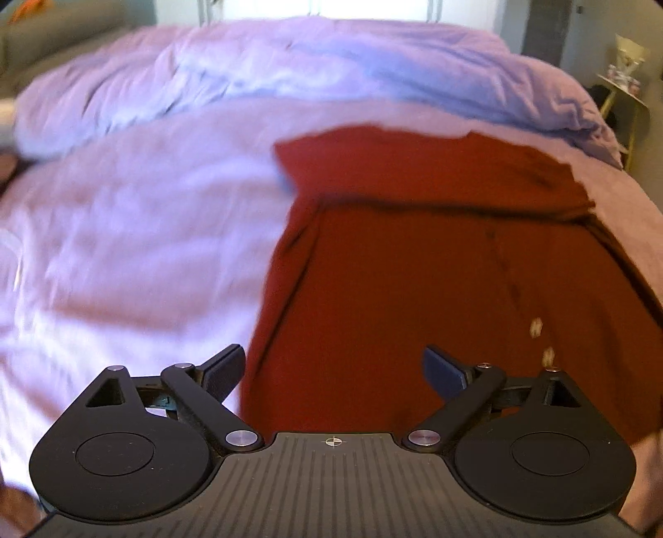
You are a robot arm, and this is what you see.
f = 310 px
(1) Let me know the depth of the bunched lilac duvet near <331, 70>.
Solution: Around 56.7 cm.
(2) Tell me the distance from the viewpoint to point <154, 203>.
Solution: That's 33.6 cm.
(3) Checking: how far is point <181, 221> from my camera right now?
Solution: Roughly 31.1 cm from the viewpoint.
